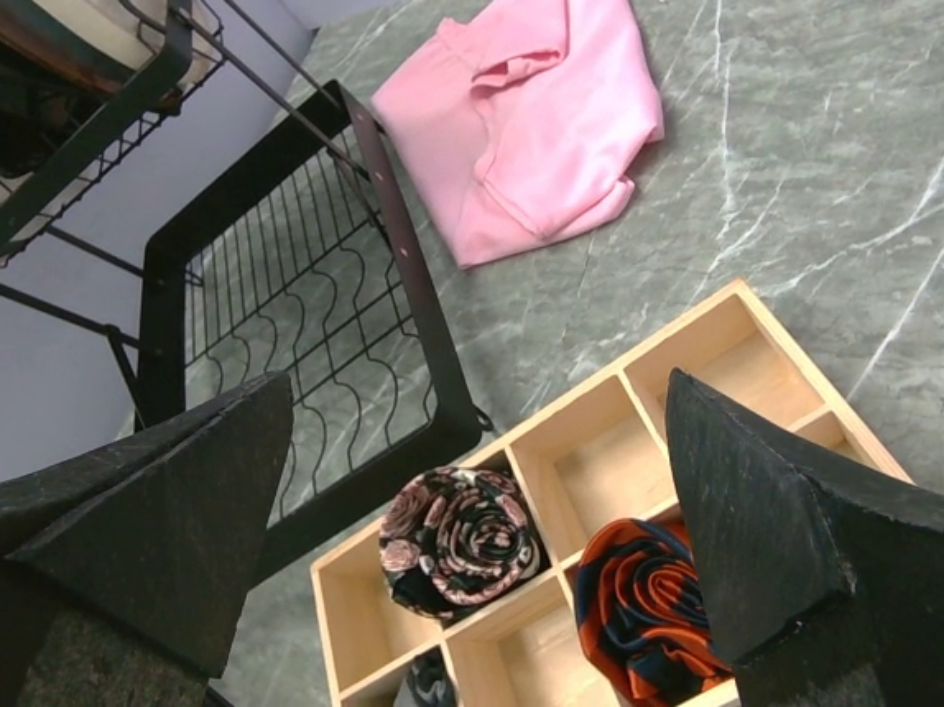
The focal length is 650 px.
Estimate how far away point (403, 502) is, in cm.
35.8
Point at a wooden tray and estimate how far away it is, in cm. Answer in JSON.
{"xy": [589, 459], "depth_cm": 38.5}
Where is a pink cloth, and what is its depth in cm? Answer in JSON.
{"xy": [520, 115], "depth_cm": 52.3}
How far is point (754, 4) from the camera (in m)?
0.474
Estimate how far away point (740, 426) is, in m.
0.105
